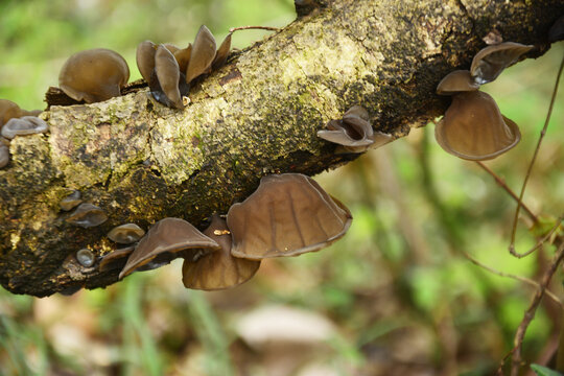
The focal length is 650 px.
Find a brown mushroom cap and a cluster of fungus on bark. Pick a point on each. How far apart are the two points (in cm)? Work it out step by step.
Brown mushroom cap: pixel (286, 218), depth ≈ 27.8 cm
Cluster of fungus on bark: pixel (238, 234), depth ≈ 28.2 cm
Difference across the image ≈ 2.2 cm
Depth difference = 28.2 − 27.8 = 0.4 cm
Distance = √(difference across the image² + depth difference²) = √(2.2² + 0.4²) = 2.2 cm
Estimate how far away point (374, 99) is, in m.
0.282
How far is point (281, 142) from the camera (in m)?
0.283
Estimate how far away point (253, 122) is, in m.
0.282
